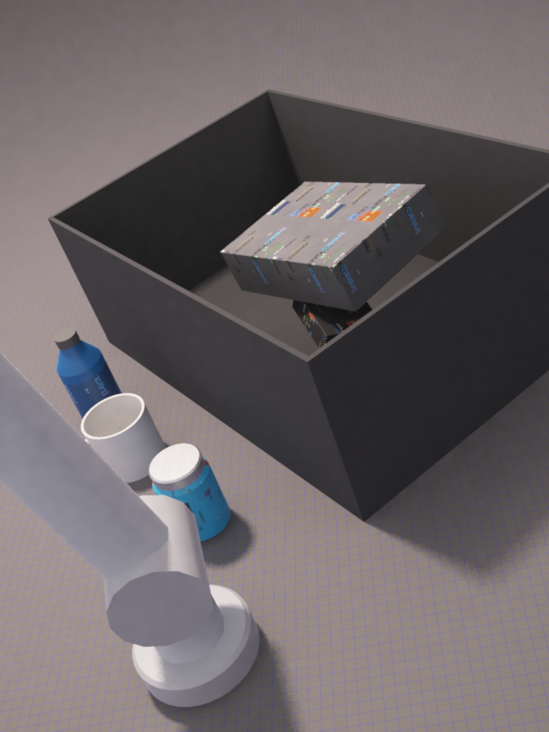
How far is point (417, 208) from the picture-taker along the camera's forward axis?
1.075m

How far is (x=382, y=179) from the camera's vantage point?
1370 mm

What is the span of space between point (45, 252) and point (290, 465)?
0.872 meters

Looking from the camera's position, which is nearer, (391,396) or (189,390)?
(391,396)

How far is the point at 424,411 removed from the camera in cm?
102.6

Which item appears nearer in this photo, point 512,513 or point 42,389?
point 512,513

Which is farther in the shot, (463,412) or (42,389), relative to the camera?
(42,389)

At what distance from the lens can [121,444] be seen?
116.3 centimetres

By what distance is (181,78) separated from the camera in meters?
2.348

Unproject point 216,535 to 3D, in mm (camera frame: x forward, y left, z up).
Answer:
(1078, 65, -187)

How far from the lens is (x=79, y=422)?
133.2 centimetres

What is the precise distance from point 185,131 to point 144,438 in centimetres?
106.5

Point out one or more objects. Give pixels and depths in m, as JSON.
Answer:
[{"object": "bottle", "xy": [83, 371], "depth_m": 1.237}, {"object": "box", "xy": [334, 241], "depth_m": 1.066}]

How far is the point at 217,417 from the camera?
124.2 cm

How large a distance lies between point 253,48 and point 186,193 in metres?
1.037

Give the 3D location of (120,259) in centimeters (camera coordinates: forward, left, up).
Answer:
(118.8, 18.8, 13.0)

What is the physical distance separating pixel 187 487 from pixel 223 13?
197.8 centimetres

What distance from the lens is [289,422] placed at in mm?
1039
